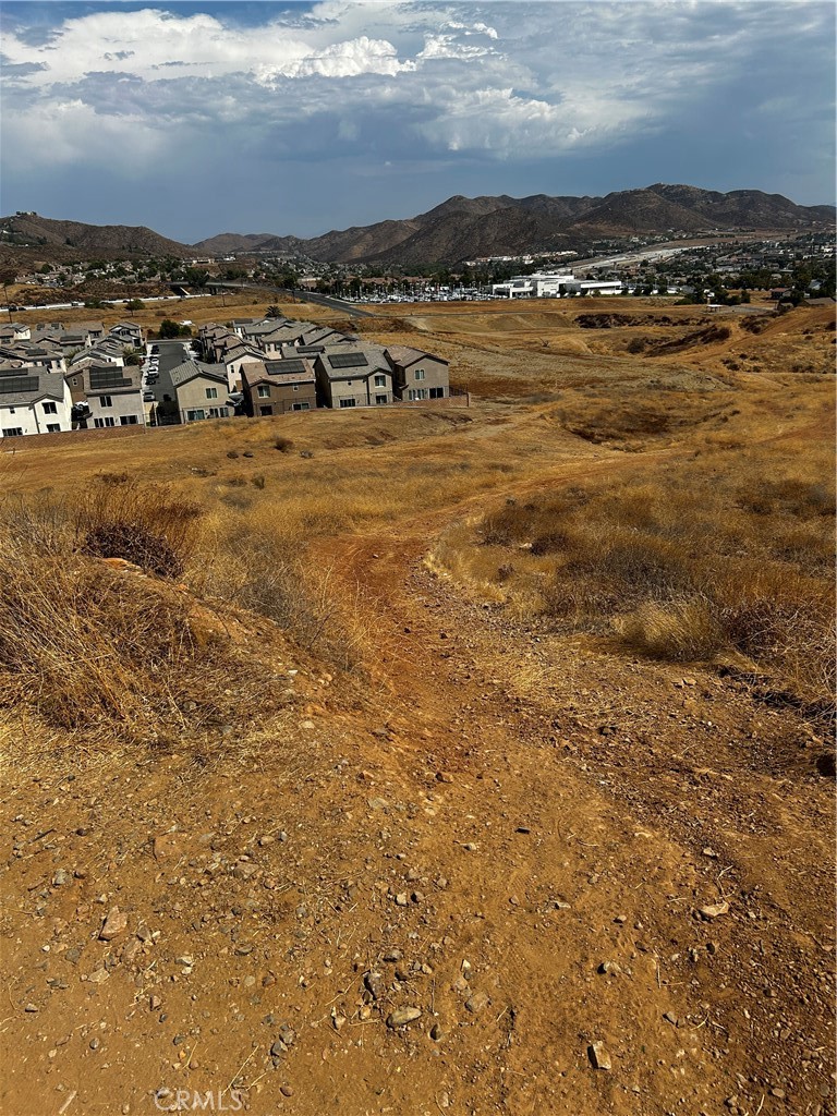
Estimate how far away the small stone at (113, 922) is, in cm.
503.9
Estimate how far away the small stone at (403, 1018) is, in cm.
457.0
